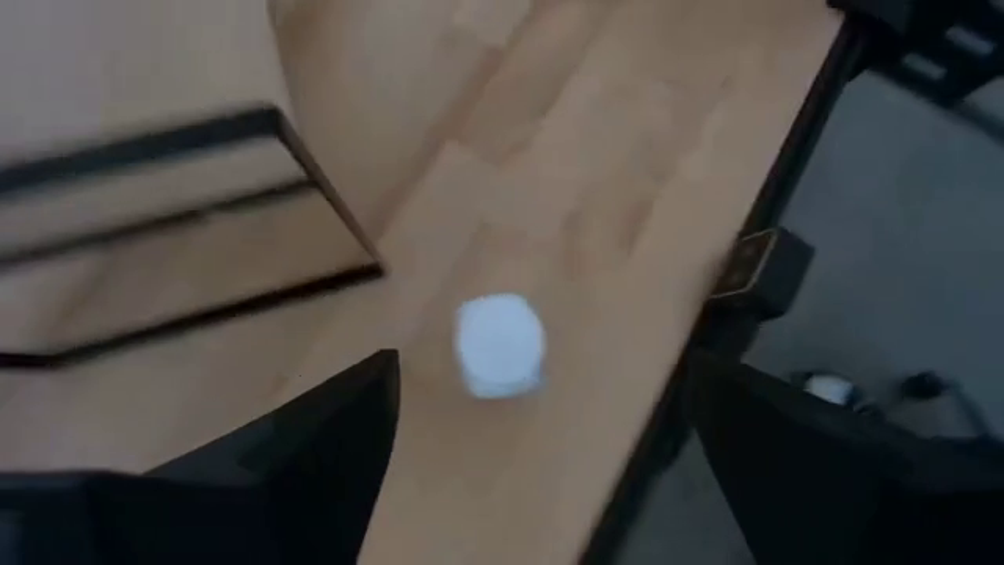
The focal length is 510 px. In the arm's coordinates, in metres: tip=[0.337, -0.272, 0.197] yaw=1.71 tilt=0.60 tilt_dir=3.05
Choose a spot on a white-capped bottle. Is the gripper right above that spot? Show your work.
White-capped bottle: pixel (499, 346)
Spot straight below the gripper: (484, 394)
Offset right in the picture ~ 0.005 m
Offset up in the picture ~ 0.021 m
Picture right, in the arm's axes = (cos(yaw), sin(yaw)) = (cos(1.71), sin(1.71)) = (-0.139, 0.990)
Picture up, in the arm's axes = (-sin(yaw), cos(yaw)) = (-0.990, -0.139)
Move = offset right * picture right + offset up * picture up = 0.005 * (-0.139, 0.990) + 0.021 * (-0.990, -0.139) = (-0.021, 0.002) m
New position = tip + move = (0.337, -0.272) + (-0.021, 0.002) = (0.316, -0.270) m
Distance to move = sqrt((-0.021)**2 + 0.002**2) = 0.021 m
Lined up (within 0.02 m)? 0.021 >= 0.02, so no
